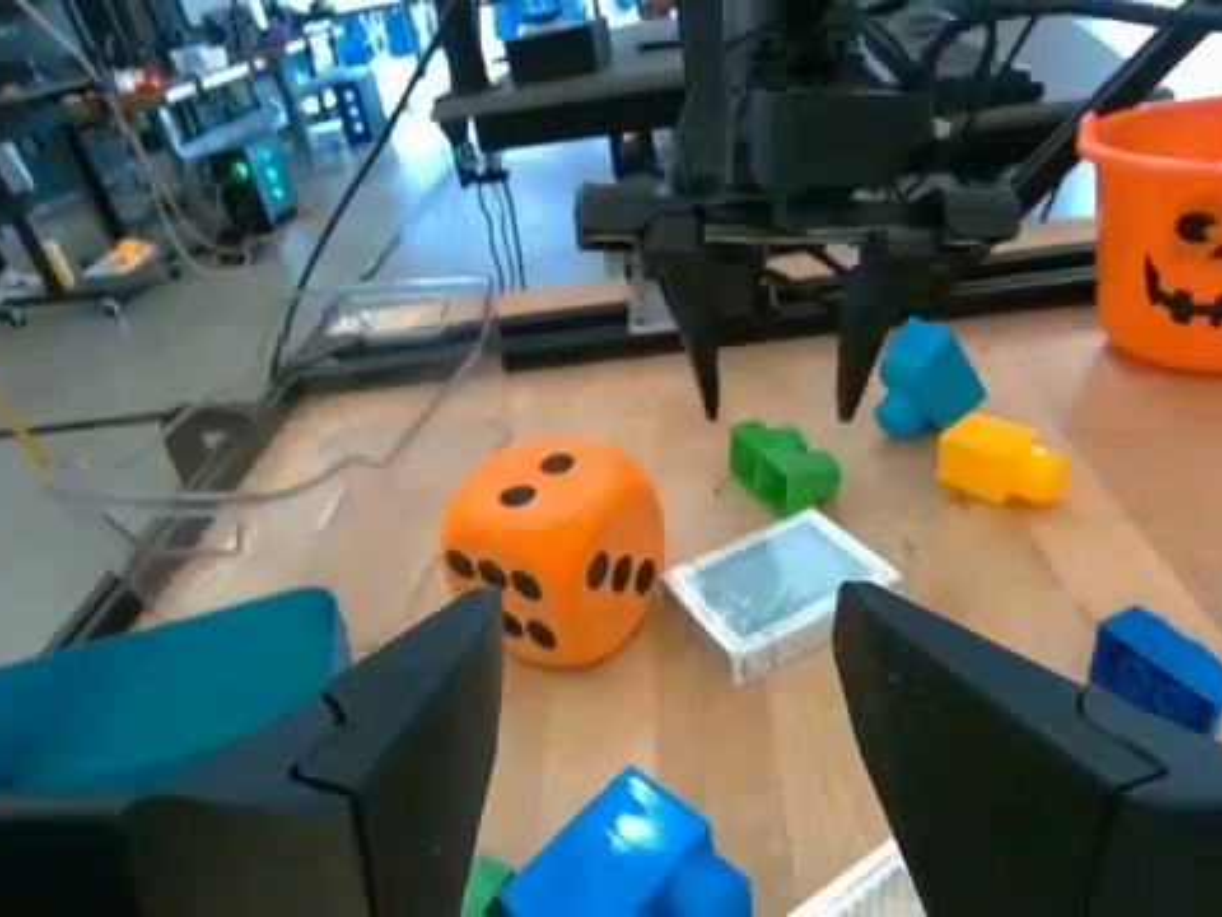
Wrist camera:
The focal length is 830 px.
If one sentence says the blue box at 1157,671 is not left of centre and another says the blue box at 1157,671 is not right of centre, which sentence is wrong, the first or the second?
The second.

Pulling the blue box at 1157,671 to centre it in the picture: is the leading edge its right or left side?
Left.

